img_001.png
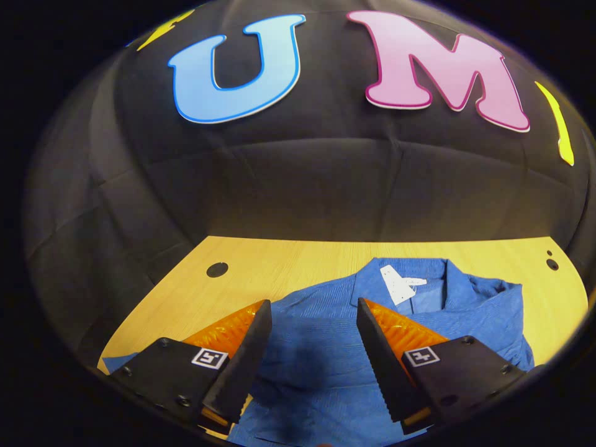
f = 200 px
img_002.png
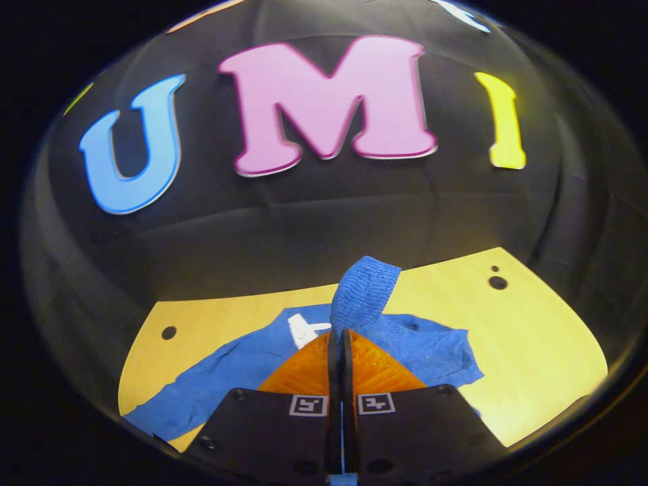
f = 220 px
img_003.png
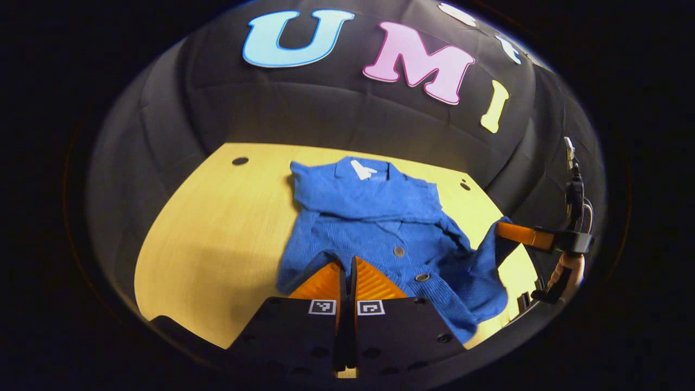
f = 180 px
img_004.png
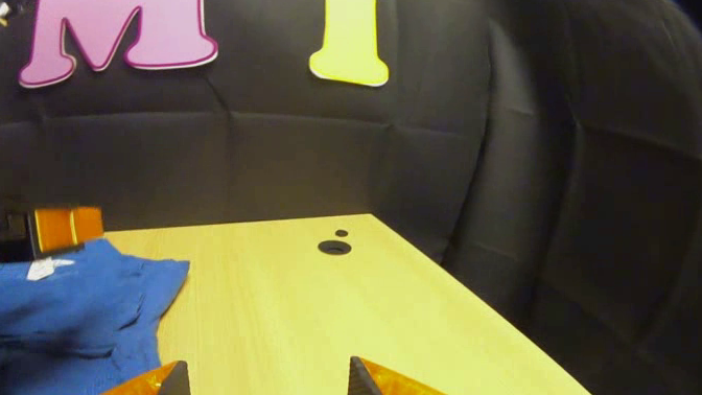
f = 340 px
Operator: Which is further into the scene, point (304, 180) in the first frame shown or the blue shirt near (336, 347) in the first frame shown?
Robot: Point (304, 180) in the first frame shown, I'd say.
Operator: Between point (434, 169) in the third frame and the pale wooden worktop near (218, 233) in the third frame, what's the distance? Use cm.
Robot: Looks like 76.5 cm.
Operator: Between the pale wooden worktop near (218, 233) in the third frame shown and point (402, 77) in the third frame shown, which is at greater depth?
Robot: Point (402, 77) in the third frame shown, I'd say.
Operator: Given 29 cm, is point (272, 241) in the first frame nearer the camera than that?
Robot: no
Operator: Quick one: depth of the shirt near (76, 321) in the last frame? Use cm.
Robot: It's about 24.5 cm away.
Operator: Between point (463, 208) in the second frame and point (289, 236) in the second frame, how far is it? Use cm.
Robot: Estimated: 40.2 cm.
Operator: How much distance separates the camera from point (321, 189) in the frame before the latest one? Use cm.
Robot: It's about 35.3 cm away.
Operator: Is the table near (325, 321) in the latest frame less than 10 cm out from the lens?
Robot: no
